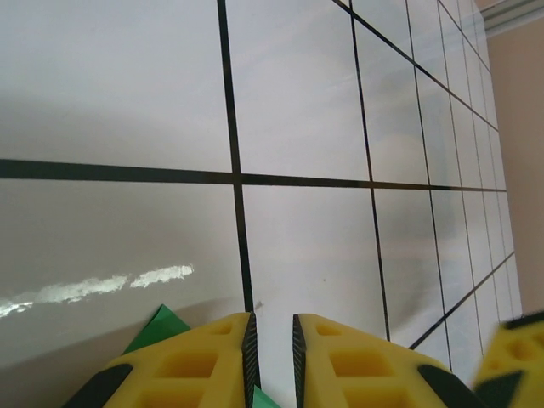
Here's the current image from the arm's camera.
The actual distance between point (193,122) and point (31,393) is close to 7.6 centimeters.
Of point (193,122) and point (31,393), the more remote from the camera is point (193,122).
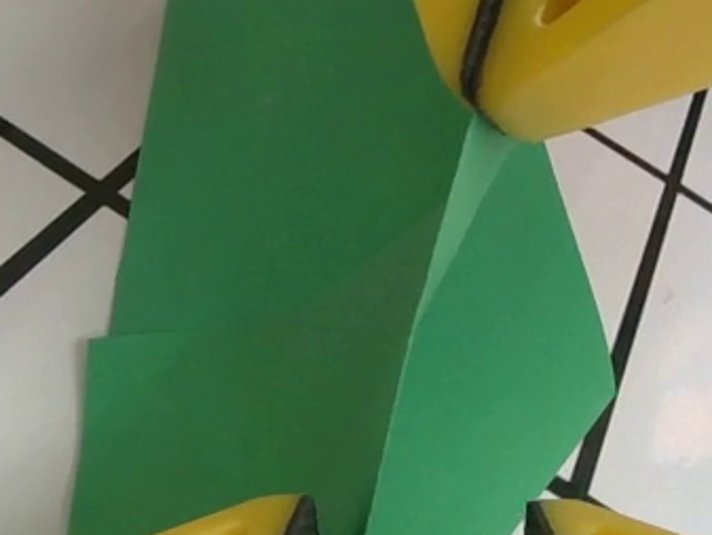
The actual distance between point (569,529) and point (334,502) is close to 4.2 centimeters.
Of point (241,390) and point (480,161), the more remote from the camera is point (241,390).
